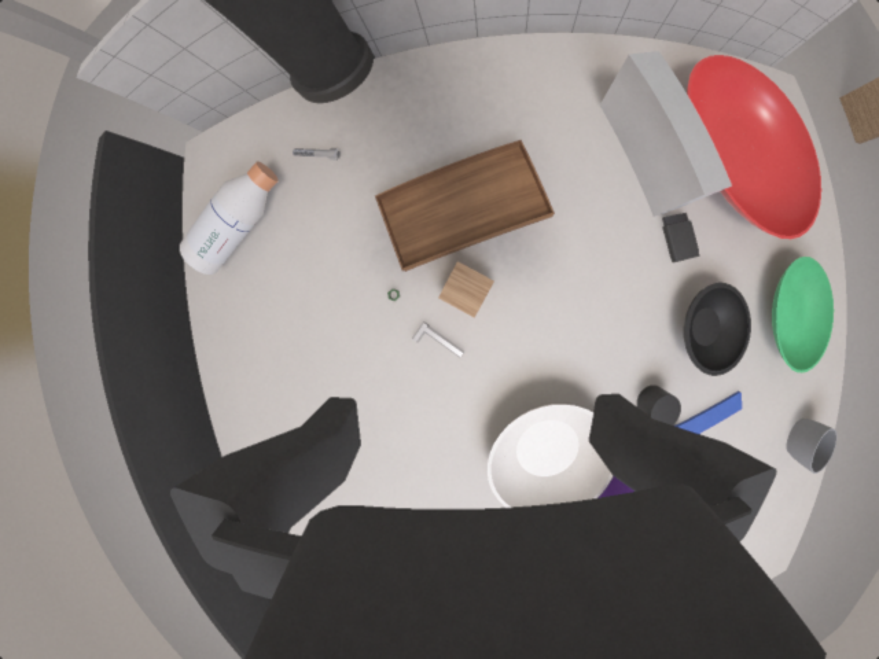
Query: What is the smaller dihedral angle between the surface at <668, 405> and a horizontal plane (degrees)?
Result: 0
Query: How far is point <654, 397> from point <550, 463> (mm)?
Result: 112
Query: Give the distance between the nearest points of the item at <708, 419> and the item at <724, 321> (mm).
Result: 46
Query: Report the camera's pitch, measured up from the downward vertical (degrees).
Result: 10
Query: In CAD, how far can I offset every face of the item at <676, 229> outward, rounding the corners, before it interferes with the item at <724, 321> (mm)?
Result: 29
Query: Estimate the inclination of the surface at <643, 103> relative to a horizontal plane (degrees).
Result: 90
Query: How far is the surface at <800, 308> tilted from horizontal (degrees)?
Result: 1
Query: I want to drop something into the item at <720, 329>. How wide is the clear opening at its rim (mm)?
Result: 74
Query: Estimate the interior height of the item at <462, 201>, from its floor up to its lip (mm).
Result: 12
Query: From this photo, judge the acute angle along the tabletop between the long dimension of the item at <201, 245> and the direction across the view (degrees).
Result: 40
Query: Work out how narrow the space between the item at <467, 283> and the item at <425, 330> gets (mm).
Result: 26
